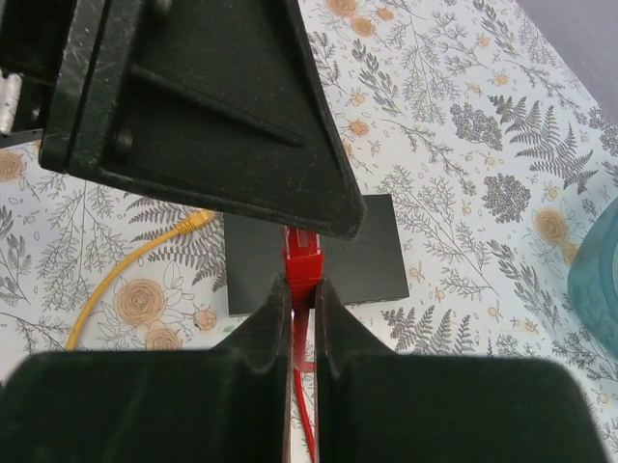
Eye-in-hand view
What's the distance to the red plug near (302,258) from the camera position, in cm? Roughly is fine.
13
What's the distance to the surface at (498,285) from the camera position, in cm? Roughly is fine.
38
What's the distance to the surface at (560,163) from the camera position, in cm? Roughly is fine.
44
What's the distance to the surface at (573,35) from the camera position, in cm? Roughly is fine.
49
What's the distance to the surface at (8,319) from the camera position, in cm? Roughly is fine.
30
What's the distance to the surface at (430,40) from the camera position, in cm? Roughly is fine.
47
